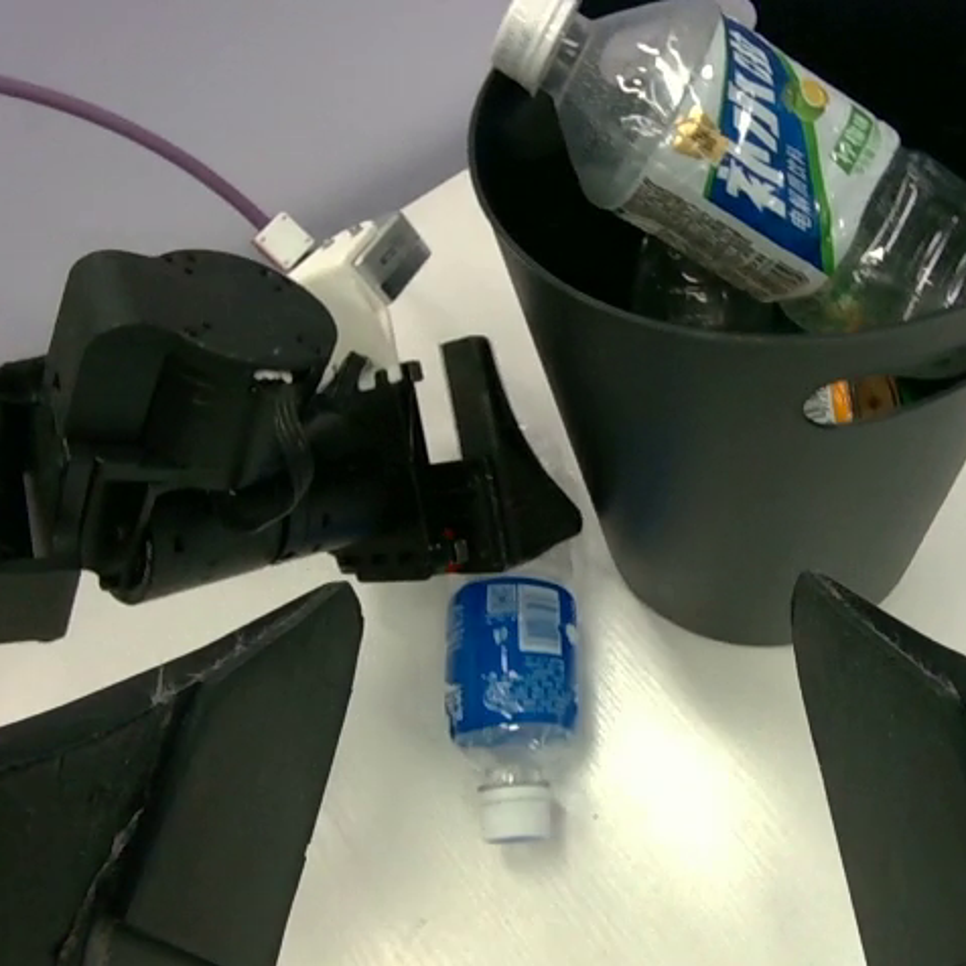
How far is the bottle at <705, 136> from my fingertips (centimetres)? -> 15.7
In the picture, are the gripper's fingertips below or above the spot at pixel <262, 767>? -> Above.
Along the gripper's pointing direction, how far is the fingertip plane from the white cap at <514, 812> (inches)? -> 1.3
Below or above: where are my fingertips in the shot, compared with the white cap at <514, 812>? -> Above.
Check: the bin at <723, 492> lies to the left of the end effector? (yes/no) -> No.
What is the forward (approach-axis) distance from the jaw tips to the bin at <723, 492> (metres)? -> 0.092
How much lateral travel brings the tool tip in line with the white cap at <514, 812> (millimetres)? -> left: 32
